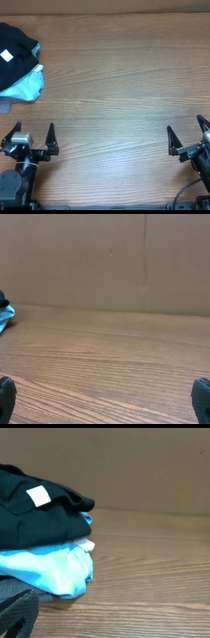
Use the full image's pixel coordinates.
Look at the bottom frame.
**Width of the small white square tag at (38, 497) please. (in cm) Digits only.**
2.5

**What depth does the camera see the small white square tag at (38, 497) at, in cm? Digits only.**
30.2

